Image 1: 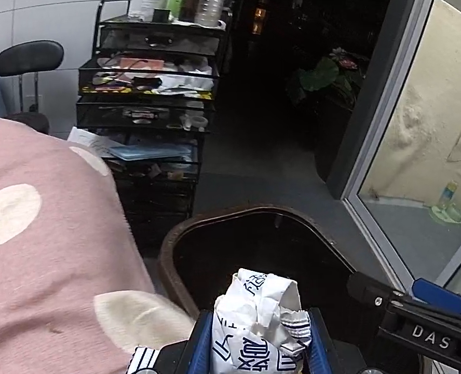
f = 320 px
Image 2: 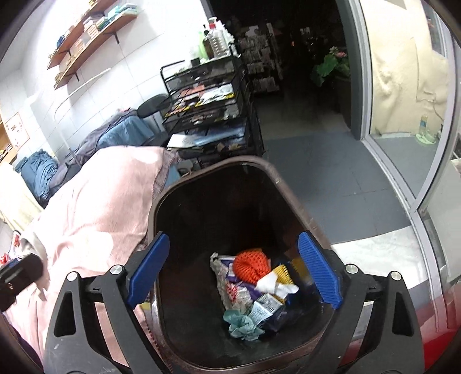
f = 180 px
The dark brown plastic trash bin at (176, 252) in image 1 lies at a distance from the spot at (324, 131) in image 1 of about 200.0cm.
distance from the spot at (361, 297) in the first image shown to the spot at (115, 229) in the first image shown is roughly 22.8cm
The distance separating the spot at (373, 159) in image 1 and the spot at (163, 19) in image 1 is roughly 128.8cm.
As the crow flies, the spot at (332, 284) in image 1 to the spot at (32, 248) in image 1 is 33.8cm.
